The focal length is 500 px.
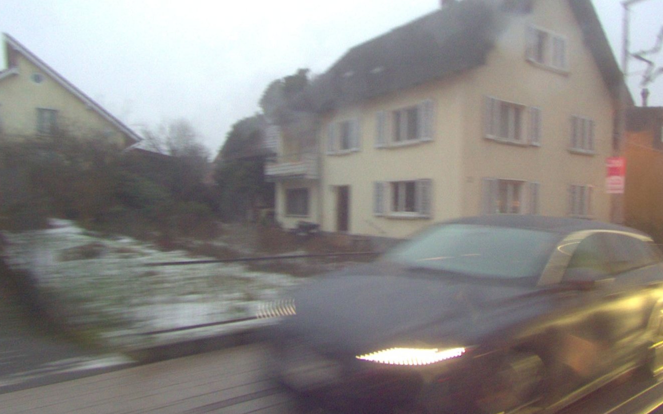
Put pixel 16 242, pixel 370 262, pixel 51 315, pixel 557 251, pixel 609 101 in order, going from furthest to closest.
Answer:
pixel 609 101, pixel 16 242, pixel 51 315, pixel 370 262, pixel 557 251

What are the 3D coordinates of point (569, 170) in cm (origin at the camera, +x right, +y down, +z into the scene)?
(862, -126, 1805)

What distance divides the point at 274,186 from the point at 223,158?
462cm

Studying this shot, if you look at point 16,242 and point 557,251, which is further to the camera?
point 16,242

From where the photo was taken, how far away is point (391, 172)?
1783cm

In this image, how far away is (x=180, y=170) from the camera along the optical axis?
32529 millimetres

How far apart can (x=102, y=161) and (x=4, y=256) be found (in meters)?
12.9

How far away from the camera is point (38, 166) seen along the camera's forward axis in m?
24.9

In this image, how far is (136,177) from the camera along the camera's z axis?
85.3ft

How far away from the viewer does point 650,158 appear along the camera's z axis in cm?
2067

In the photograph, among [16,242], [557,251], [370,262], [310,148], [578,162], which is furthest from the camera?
[310,148]

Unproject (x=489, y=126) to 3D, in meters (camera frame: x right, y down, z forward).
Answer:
(4.88, -2.39, 15.44)

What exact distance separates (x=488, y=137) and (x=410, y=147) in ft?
8.63

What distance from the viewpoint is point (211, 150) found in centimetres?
3538

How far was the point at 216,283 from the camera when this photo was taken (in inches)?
324

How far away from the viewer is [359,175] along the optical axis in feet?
63.8

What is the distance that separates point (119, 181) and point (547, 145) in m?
19.5

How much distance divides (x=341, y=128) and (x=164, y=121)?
53.4 feet

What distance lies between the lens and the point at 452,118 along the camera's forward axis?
15487mm

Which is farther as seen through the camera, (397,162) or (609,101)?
(609,101)

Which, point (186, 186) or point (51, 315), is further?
point (186, 186)

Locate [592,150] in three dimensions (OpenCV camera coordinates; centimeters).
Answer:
(981, -205, 1877)

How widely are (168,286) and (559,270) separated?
6.53 meters
